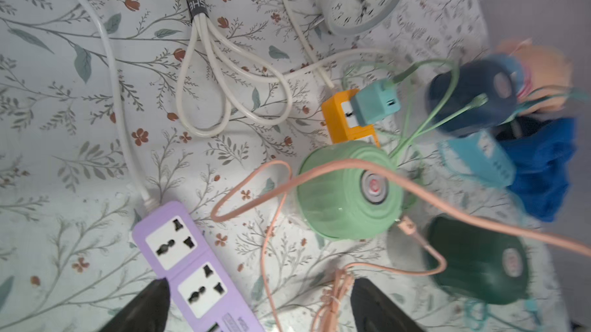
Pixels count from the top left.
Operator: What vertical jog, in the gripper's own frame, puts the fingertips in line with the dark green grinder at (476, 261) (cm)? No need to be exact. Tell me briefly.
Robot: The gripper should go 9 cm down.
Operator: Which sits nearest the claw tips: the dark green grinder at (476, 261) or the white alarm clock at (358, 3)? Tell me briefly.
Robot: The dark green grinder, it's closer.
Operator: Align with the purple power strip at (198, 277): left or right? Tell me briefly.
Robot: I'd say left.
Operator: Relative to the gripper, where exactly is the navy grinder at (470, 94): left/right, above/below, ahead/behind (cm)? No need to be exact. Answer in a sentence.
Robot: Move the gripper 25 cm right, 4 cm up and 21 cm forward.
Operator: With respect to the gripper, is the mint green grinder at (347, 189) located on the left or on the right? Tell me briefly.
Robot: Pretty sure it's right.
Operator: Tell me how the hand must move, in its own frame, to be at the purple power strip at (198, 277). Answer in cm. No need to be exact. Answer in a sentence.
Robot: It's 6 cm left, 9 cm down and 8 cm forward in the gripper's frame.
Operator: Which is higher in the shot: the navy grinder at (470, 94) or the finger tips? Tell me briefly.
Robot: The navy grinder at (470, 94) is higher in the shot.
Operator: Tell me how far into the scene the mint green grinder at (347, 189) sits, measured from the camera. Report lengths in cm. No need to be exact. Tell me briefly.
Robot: 17 cm.
